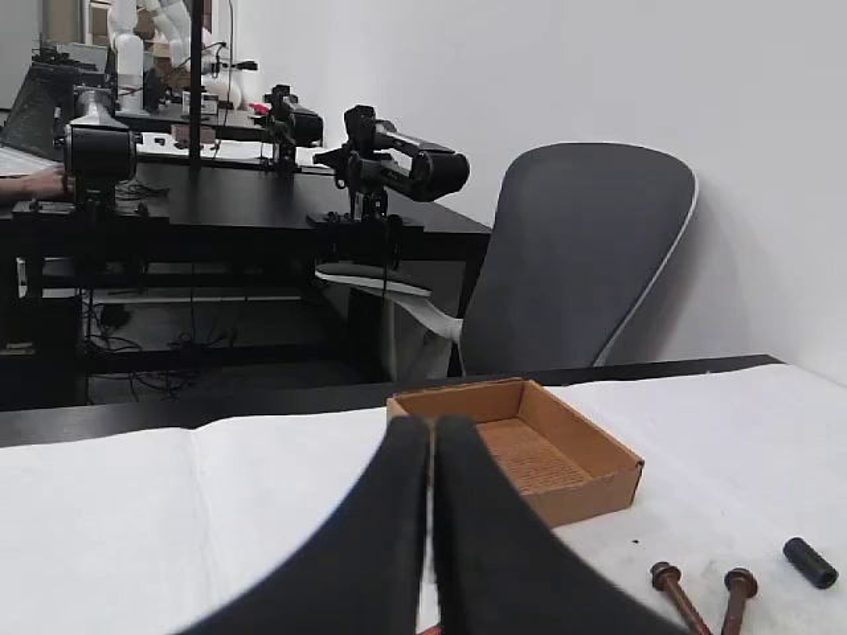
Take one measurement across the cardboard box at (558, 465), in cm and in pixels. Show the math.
Real span ≈ 17.8 cm
Opposite edges: (444, 388), (623, 508)
Span in pixels = √((623 − 444)² + (508 − 388)²) = 216 px
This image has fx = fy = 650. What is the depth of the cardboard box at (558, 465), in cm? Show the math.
Depth = focal length × real span ÷ span in pixels = 650 × 17.8 ÷ 216 = 53.6 cm
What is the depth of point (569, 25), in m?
1.298
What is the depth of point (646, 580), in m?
0.438
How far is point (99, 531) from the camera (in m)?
0.418
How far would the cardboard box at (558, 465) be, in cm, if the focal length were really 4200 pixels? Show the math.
Depth = focal length × real span ÷ span in pixels = 4200 × 17.8 ÷ 216 = 346.1 cm
